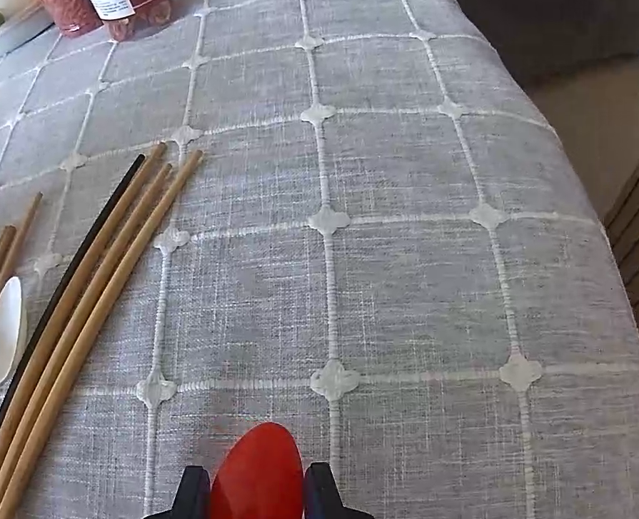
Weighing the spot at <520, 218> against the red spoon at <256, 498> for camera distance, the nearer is the red spoon at <256, 498>.
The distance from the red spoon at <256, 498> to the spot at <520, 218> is 15.9 centimetres.
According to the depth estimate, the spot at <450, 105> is 22.0 centimetres from the camera.
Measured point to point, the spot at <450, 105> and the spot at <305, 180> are 9.3 centimetres apart.
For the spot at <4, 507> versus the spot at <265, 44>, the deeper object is the spot at <265, 44>.
